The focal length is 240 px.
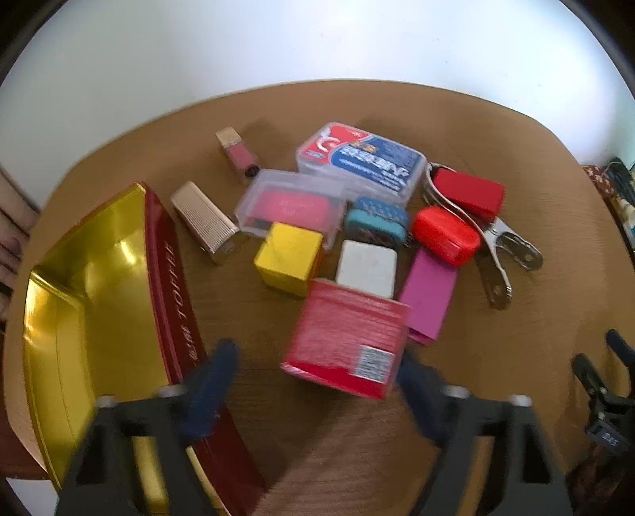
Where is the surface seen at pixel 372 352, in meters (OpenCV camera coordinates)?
(0.021, 0.029, 0.086)

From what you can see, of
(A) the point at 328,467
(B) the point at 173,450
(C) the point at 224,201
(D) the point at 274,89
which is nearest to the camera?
(B) the point at 173,450

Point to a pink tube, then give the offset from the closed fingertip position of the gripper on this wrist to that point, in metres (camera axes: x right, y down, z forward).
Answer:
[237,153], offset (-0.066, -0.138, 0.054)

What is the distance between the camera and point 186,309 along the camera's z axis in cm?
13.3

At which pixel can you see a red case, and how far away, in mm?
[444,234], 122 mm

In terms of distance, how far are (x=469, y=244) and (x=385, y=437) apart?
11.7cm

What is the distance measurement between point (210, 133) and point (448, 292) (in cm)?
29.2

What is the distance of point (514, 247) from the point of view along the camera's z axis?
0.460 ft

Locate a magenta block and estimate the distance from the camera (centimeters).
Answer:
[429, 298], 12.3 centimeters

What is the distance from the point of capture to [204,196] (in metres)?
0.163

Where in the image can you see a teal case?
(375, 220)

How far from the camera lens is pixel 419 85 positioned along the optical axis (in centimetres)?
28.6

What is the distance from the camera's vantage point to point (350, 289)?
0.097 m

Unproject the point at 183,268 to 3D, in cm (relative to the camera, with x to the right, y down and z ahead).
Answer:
(-9.5, -0.4, 15.9)

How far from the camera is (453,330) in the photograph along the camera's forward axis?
5.14 inches

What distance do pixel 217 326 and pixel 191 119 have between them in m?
0.305

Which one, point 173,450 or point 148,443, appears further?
point 148,443

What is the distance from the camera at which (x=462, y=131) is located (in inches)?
8.74

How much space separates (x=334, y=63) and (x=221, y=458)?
0.459 metres

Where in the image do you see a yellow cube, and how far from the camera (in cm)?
(287,254), 12.4 cm

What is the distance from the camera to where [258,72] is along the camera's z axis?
28.0 cm

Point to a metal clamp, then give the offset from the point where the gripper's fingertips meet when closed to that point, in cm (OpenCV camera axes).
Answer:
(495,237), offset (12.5, -5.9, 0.3)

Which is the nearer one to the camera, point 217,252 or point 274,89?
point 217,252
